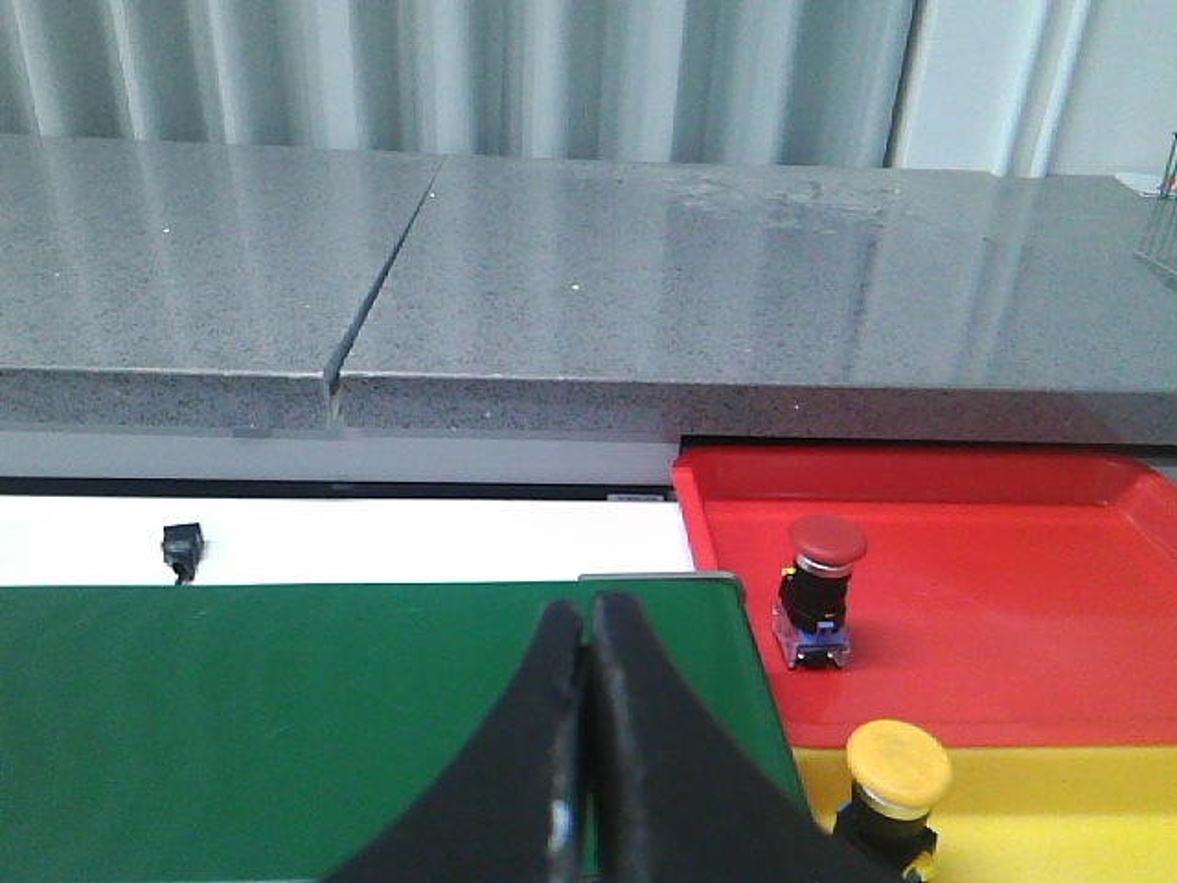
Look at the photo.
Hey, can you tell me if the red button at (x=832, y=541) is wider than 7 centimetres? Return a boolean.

False

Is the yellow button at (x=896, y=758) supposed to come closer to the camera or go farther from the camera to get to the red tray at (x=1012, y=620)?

farther

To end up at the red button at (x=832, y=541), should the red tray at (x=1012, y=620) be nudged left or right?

left

